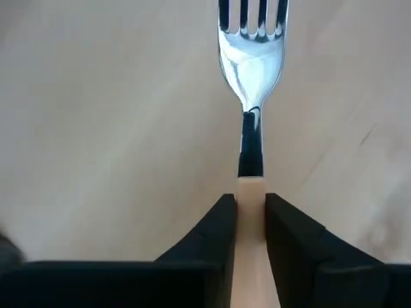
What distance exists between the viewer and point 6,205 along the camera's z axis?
163 mm

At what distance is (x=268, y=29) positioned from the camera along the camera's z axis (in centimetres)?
9.9

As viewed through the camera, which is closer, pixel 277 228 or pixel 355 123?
pixel 277 228

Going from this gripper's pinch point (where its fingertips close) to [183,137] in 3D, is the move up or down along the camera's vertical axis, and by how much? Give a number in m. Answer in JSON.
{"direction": "up", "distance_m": 0.030}

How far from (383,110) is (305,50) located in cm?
6.0

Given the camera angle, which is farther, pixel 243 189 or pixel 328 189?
pixel 328 189

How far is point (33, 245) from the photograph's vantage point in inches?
6.44

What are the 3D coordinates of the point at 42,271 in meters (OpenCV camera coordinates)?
(-0.021, 0.015, 0.036)

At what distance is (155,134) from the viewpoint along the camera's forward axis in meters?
0.16

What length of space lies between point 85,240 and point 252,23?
14.5 centimetres

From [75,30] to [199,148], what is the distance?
0.319 feet

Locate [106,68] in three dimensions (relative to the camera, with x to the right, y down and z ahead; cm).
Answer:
(-5.6, -4.9, 16.2)

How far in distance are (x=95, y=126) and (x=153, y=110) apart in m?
0.03

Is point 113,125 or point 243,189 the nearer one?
point 243,189

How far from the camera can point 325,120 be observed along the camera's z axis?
0.16m

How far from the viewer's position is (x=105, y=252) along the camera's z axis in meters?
0.16

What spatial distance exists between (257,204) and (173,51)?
107 millimetres

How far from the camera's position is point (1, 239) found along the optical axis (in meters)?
0.16

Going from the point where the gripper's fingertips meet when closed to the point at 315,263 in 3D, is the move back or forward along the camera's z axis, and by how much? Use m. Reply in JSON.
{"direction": "back", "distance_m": 0.051}

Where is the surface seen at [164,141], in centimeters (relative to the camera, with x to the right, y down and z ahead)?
(-2.3, -0.7, 16.2)

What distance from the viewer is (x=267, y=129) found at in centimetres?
16.2

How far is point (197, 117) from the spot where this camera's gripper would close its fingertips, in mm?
71

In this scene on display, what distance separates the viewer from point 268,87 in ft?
0.33

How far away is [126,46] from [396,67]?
6.35 inches

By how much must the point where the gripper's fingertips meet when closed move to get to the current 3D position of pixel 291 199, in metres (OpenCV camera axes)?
(0.034, 0.007, 0.054)
